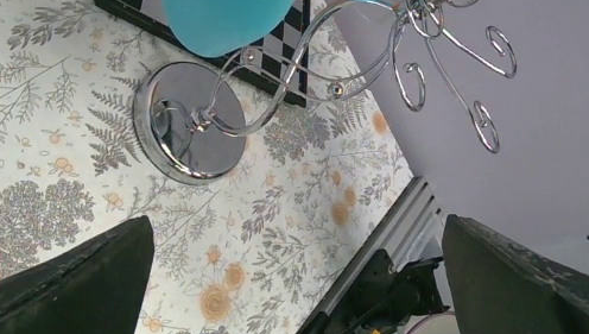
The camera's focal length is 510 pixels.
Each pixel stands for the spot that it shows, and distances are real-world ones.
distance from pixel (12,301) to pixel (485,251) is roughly 94 mm
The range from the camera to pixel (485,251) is 113 mm.
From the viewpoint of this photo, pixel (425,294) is 638 mm away.
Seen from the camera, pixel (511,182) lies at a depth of 882 mm.
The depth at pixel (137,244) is 134 mm.
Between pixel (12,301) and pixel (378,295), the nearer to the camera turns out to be pixel (12,301).
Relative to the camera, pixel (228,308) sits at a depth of 588 mm.
